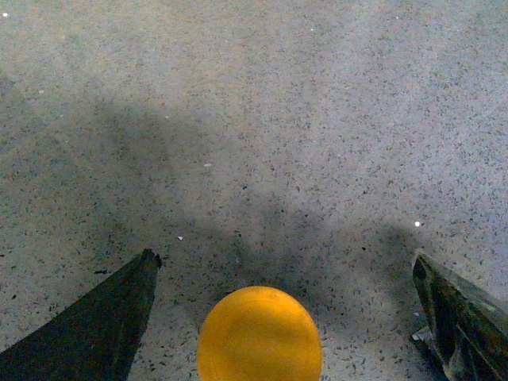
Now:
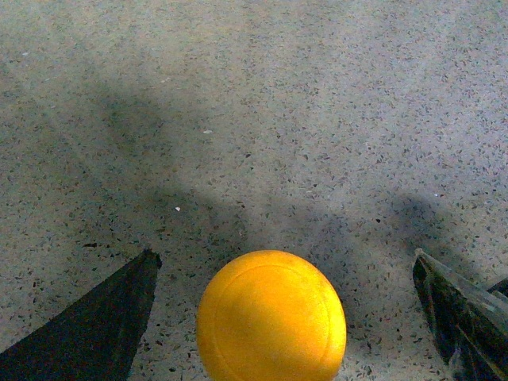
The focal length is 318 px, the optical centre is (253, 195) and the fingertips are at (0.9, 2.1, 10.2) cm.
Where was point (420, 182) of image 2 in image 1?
[402, 212]
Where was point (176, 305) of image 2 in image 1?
[179, 328]
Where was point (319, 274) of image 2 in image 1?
[300, 306]
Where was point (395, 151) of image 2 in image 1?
[380, 182]
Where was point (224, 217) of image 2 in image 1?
[222, 246]
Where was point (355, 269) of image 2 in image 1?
[342, 294]
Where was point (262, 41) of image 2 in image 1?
[258, 78]
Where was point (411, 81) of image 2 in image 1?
[396, 115]
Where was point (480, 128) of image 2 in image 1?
[459, 160]
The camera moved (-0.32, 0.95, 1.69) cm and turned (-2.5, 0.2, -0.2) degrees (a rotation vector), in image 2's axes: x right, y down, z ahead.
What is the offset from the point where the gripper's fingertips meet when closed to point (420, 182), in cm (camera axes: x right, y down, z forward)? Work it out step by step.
In image 1: (402, 212)
Lens distortion: small
Without the rotation = (402, 212) rotated by (2.5, -0.2, 0.2) degrees = (400, 199)
Parallax in x = 400 - 420 = -20 px
Pixels from centre = 400 - 253 = 147 px
Depth = (focal length * move right - pixels from centre * move ahead) / parallax = (318 * (-0.32) - 147 * 1.69) / (-20) = (-101.76 - 248.43) / (-20) = -350.19 / (-20) = 17.5 cm
Right of the camera = (x - centre x) * depth / focal length = (420 - 253) * 17.5 / 318 = 9.2 cm
Down from the camera = (y - centre y) * depth / focal length = (182 - 195) * 17.5 / 318 = -0.7 cm
From the fingertips = (right, down, depth) - fingertips = (9.2, -0.7, 17.5) - (0.9, 2.1, 10.2) = (8.3, -2.8, 7.3) cm
Between the fingers? no
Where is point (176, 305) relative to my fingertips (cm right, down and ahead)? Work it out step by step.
In image 1: (179, 328)
Lens distortion: small
Without the rotation = (179, 328) rotated by (2.5, -0.2, 0.2) degrees = (179, 312)
Parallax in y = 312 - 305 = 7 px, too small to triangulate
Estimated depth: about 14.4 cm
Right of the camera = (x - centre x) * depth / focal length = (176 - 253) * 14.4 / 318 = -3.5 cm
Down from the camera = (y - centre y) * depth / focal length = (305 - 195) * 14.4 / 318 = 5.0 cm
From the fingertips = (right, down, depth) - fingertips = (-3.5, 5.0, 14.4) - (0.9, 2.1, 10.2) = (-4.4, 2.9, 4.2) cm
Between the fingers? no
